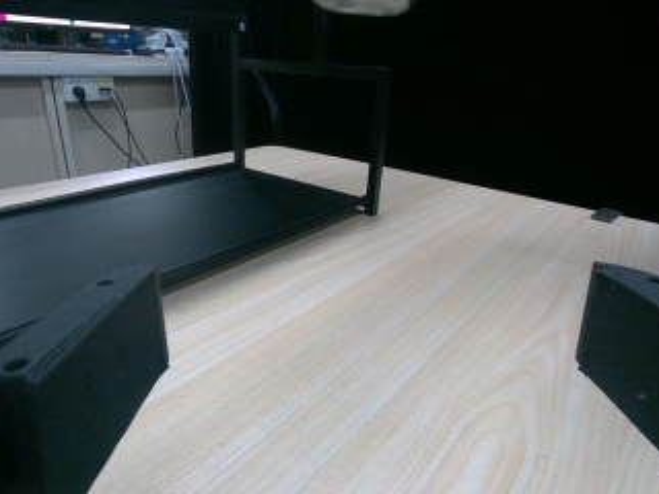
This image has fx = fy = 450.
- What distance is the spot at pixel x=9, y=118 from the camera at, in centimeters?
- Close to 138.2 centimeters.
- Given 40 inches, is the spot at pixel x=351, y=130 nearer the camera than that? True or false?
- False
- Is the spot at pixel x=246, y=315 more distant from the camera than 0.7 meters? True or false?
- False
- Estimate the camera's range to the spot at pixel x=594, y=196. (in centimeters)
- 103.0 centimeters from the camera.
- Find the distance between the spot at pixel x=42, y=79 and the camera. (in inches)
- It's roughly 56.3 inches from the lens.
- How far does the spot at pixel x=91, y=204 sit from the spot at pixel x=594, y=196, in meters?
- approx 1.039 meters
